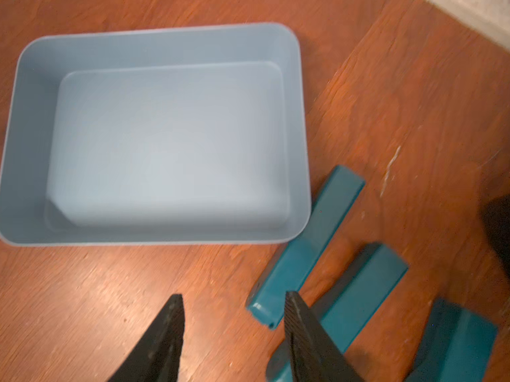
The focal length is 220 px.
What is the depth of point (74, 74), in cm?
25.1
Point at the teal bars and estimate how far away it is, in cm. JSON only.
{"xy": [307, 241], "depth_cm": 18.3}
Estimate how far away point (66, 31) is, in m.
0.260
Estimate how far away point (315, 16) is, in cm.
25.3
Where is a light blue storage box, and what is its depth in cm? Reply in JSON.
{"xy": [31, 121], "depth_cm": 21.9}
